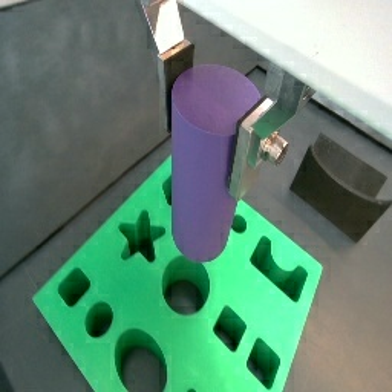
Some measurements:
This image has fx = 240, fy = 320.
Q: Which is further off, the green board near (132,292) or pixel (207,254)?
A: green board near (132,292)
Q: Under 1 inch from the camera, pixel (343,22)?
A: No
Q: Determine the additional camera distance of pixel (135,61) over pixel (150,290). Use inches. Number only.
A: 5.7
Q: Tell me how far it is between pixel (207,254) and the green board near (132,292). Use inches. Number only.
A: 4.1
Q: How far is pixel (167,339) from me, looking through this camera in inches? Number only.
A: 9.2
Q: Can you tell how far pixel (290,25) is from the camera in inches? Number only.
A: 2.7
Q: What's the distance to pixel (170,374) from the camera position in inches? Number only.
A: 8.6
